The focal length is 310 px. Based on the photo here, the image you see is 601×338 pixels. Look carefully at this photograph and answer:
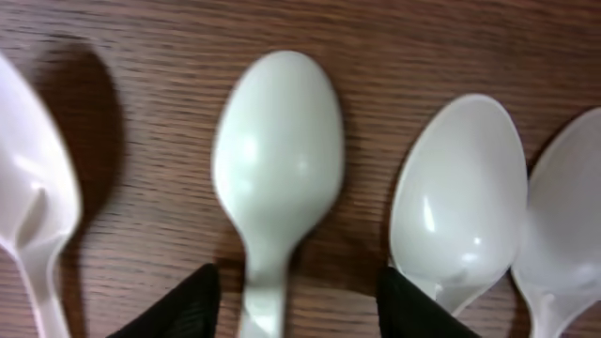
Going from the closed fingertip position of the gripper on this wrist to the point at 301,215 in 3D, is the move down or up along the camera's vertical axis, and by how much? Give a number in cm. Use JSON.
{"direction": "up", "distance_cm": 2.2}

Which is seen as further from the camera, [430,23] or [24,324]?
[24,324]

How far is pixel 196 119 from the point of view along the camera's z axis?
8.7cm

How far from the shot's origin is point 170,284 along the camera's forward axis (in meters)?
0.10

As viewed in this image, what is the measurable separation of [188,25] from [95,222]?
0.218ft

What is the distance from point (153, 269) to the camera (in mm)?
98

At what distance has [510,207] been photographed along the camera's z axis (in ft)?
0.28

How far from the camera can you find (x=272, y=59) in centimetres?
7.8

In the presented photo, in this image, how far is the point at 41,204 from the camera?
0.09 m

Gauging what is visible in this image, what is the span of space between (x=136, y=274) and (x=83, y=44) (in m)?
0.07

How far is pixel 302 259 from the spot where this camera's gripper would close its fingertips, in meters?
0.006

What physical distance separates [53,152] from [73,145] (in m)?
0.01

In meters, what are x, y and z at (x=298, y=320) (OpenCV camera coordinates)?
(0.000, 0.052, 0.103)

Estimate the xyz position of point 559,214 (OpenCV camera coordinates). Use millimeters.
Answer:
(79, 14, 91)

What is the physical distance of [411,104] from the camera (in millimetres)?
84

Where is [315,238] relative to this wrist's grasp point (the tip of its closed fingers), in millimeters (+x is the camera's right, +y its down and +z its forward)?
(6, -13, 0)

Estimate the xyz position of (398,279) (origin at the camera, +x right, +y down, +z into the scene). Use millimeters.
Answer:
(27, 30, 81)

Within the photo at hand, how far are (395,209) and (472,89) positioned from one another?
40mm

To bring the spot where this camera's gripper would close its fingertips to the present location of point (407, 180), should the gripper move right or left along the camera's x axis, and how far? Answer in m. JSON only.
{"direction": "right", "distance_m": 0.032}

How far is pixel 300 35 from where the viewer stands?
0.08 m

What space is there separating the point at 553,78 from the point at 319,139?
67mm

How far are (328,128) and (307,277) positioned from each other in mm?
50

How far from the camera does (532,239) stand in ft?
0.30

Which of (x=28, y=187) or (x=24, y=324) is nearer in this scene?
(x=28, y=187)
